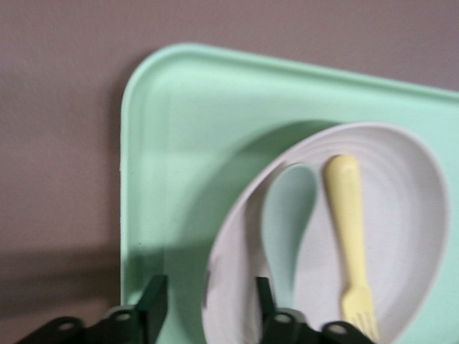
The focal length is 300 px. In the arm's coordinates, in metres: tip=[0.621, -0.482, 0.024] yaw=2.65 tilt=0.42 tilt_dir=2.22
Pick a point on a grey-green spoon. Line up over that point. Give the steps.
Grey-green spoon: pixel (292, 194)
Where the gripper would land: (204, 294)
Error right in the image: about 0.056 m
Error up in the image: about 0.054 m
Image right, in the arm's axes = (cos(yaw), sin(yaw)) = (cos(2.65), sin(2.65)) = (-0.882, 0.472)
Image up, in the arm's axes = (-sin(yaw), cos(yaw)) = (-0.472, -0.882)
Move = error right * image right + error up * image up = 0.056 * (-0.882, 0.472) + 0.054 * (-0.472, -0.882) = (-0.075, -0.021) m
Target = tip + move = (0.621, -0.482) + (-0.075, -0.021) = (0.546, -0.503) m
Distance to move = sqrt((-0.075)^2 + (-0.021)^2) = 0.078 m
Already lined up (within 0.02 m)? 0.078 >= 0.02, so no
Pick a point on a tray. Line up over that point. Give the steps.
Tray: pixel (210, 113)
Where the gripper would land: (204, 294)
Error right in the image: about 0.011 m
Error up in the image: about 0.101 m
Image right, in the arm's axes = (cos(yaw), sin(yaw)) = (cos(2.65), sin(2.65)) = (-0.882, 0.472)
Image up, in the arm's axes = (-sin(yaw), cos(yaw)) = (-0.472, -0.882)
Move = error right * image right + error up * image up = 0.011 * (-0.882, 0.472) + 0.101 * (-0.472, -0.882) = (-0.057, -0.084) m
Target = tip + move = (0.621, -0.482) + (-0.057, -0.084) = (0.564, -0.566) m
Distance to move = sqrt((-0.057)^2 + (-0.084)^2) = 0.102 m
Already lined up (within 0.02 m)? 0.102 >= 0.02, so no
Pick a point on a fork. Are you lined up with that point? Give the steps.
Fork: pixel (341, 170)
Where the gripper would land: (204, 294)
Error right in the image: about 0.091 m
Error up in the image: about 0.065 m
Image right, in the arm's axes = (cos(yaw), sin(yaw)) = (cos(2.65), sin(2.65)) = (-0.882, 0.472)
Image up, in the arm's axes = (-sin(yaw), cos(yaw)) = (-0.472, -0.882)
Move = error right * image right + error up * image up = 0.091 * (-0.882, 0.472) + 0.065 * (-0.472, -0.882) = (-0.111, -0.014) m
Target = tip + move = (0.621, -0.482) + (-0.111, -0.014) = (0.510, -0.496) m
Distance to move = sqrt((-0.111)^2 + (-0.014)^2) = 0.112 m
Lined up (within 0.02 m)? 0.112 >= 0.02, so no
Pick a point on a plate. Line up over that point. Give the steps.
Plate: pixel (404, 186)
Where the gripper would land: (204, 294)
Error right in the image: about 0.155 m
Error up in the image: about 0.047 m
Image right, in the arm's axes = (cos(yaw), sin(yaw)) = (cos(2.65), sin(2.65)) = (-0.882, 0.472)
Image up, in the arm's axes = (-sin(yaw), cos(yaw)) = (-0.472, -0.882)
Move = error right * image right + error up * image up = 0.155 * (-0.882, 0.472) + 0.047 * (-0.472, -0.882) = (-0.159, 0.032) m
Target = tip + move = (0.621, -0.482) + (-0.159, 0.032) = (0.462, -0.450) m
Distance to move = sqrt((-0.159)^2 + 0.032^2) = 0.162 m
Already lined up (within 0.02 m)? 0.162 >= 0.02, so no
